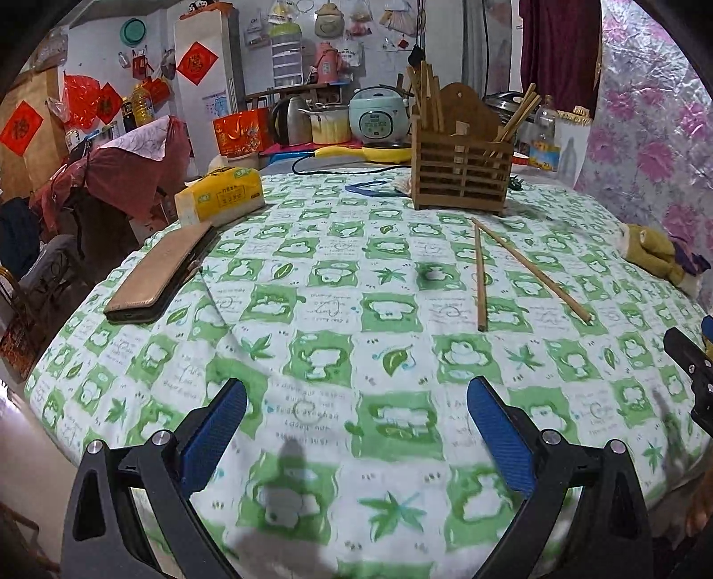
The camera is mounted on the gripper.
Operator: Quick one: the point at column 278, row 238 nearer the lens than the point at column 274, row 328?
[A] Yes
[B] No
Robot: [B] No
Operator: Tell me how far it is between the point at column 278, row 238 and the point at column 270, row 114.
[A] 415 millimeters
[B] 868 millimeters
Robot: [B] 868 millimeters
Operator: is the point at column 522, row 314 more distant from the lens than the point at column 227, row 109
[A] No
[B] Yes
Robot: [A] No
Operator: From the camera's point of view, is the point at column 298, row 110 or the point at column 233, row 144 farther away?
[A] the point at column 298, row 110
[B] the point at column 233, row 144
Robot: [B] the point at column 233, row 144
